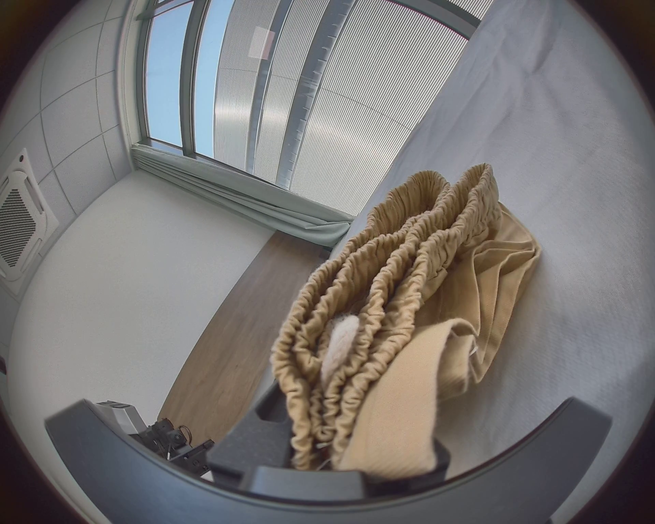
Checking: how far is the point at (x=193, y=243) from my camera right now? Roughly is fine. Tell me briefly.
109 centimeters or so.
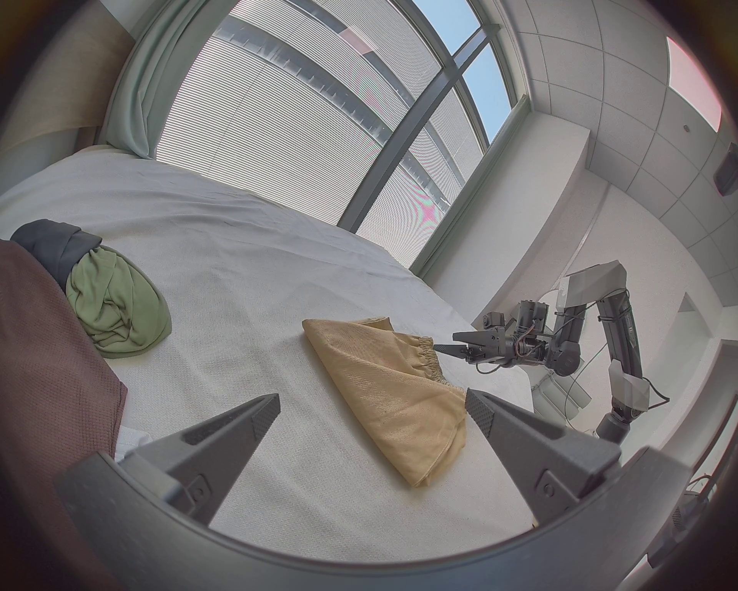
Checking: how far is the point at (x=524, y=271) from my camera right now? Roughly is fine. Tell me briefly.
194 centimeters or so.
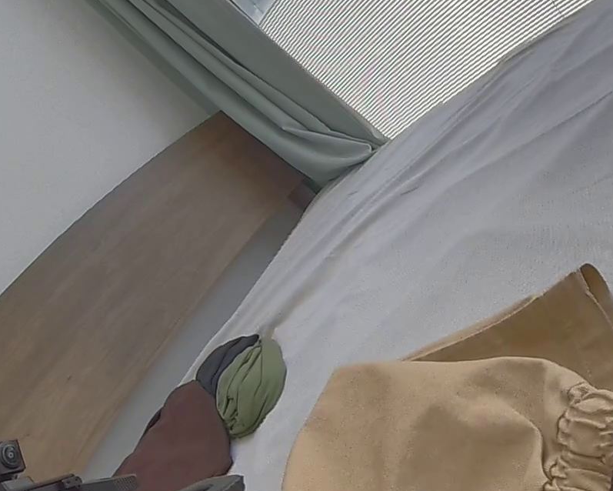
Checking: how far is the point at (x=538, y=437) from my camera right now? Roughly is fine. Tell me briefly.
11 centimeters or so.
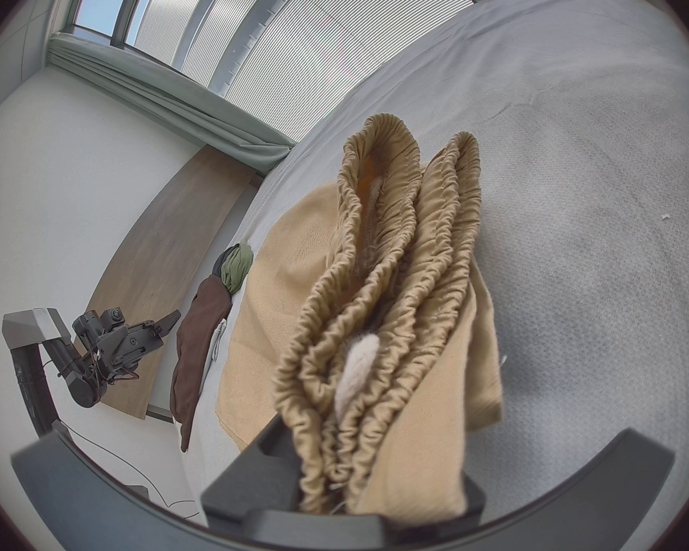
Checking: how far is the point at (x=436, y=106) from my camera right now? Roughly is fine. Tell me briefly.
17 centimeters or so.
